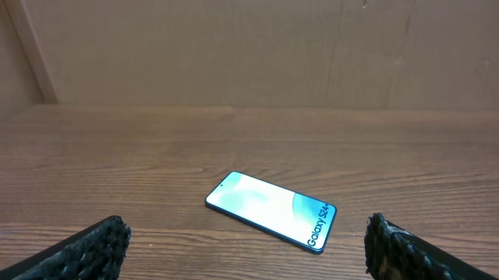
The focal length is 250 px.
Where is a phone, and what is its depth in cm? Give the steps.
Position in the image: (291, 216)
Opposite edges: (212, 190), (329, 231)
Span in the image = √((329 − 212)² + (231 − 190)²) = 124 px
Actual span ≈ 15.7 cm
Distance from the camera = focal length × actual span / span in the image = 250 × 15.7 / 124 = 31.7 cm
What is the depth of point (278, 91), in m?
0.606
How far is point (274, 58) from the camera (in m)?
0.571
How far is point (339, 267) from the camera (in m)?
0.260
